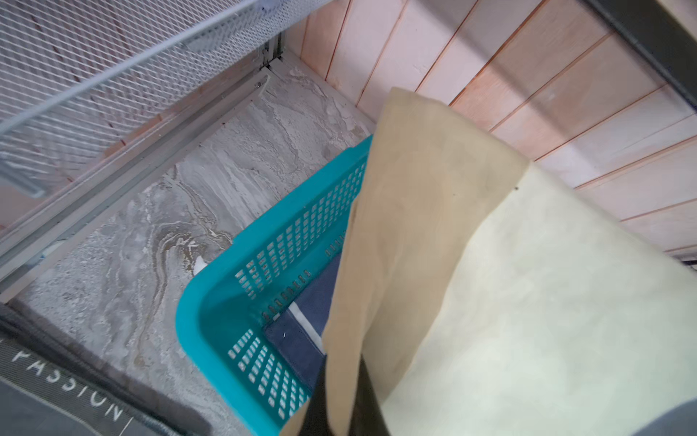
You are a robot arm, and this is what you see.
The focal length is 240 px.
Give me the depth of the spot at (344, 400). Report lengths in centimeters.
6.6cm
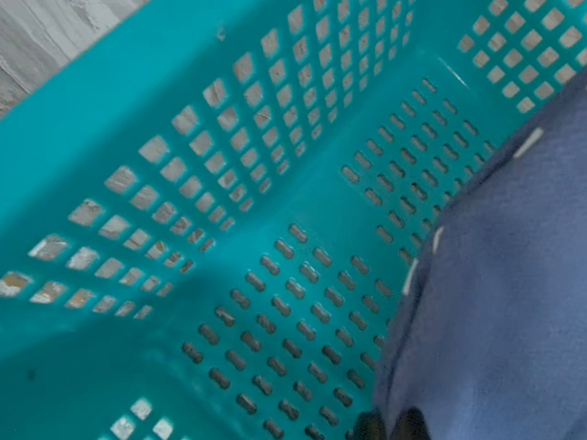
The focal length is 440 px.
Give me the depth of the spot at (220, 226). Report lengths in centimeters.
18.6cm
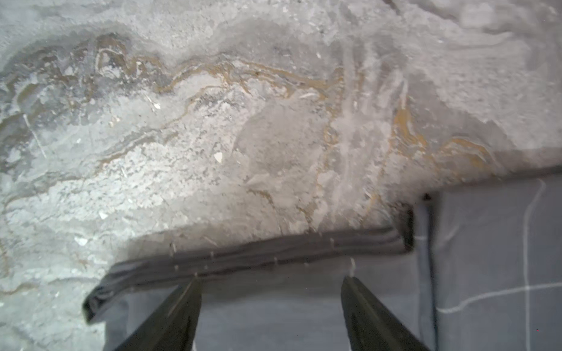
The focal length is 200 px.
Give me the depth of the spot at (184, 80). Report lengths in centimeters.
12.5cm
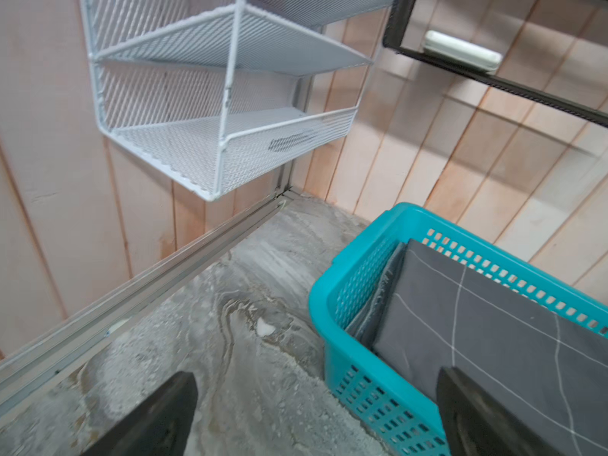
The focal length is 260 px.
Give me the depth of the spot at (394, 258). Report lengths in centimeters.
31.9cm
